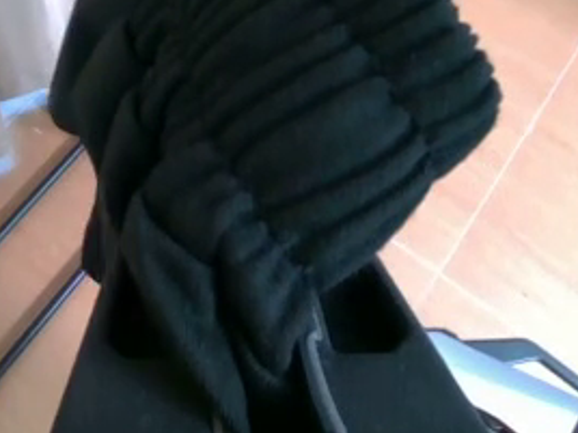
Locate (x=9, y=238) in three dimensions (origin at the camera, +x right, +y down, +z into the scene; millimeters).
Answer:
(-533, 42, 1284)

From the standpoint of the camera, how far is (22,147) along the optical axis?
1355mm

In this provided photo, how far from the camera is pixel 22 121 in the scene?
137.7cm

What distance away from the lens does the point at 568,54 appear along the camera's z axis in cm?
167.6

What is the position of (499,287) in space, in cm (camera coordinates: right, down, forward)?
(39.1, 13.3, 143.2)

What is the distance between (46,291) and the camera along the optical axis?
4.135ft

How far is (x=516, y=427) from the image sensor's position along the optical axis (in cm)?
103.9

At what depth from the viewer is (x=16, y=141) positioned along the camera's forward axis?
1.359 m

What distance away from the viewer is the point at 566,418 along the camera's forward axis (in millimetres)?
1056

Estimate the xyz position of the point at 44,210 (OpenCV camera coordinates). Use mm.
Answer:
(-476, -12, 1316)

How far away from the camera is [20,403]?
118.4 centimetres

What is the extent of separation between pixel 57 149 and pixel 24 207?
139 millimetres

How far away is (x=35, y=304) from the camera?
4.093ft
